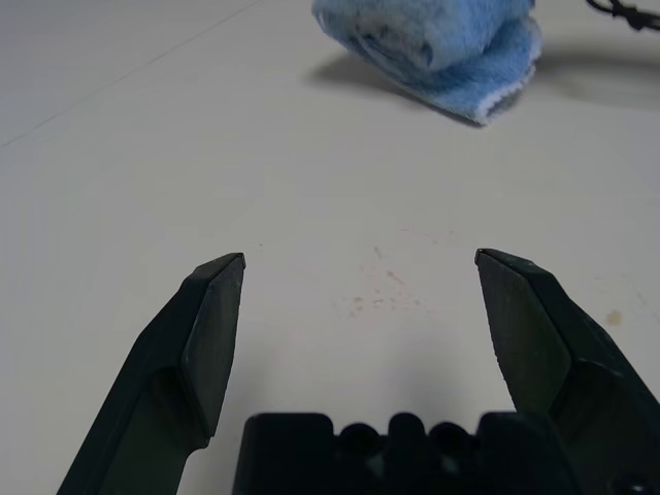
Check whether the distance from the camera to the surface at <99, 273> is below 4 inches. No.
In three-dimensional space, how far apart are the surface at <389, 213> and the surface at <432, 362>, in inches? Approximately 4.0 inches.
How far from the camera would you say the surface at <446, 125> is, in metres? Approximately 0.315 metres.
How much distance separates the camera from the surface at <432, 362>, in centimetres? Approximately 18.3 centimetres.
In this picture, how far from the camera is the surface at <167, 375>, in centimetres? Approximately 7.8 centimetres.
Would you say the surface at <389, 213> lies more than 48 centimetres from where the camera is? No.
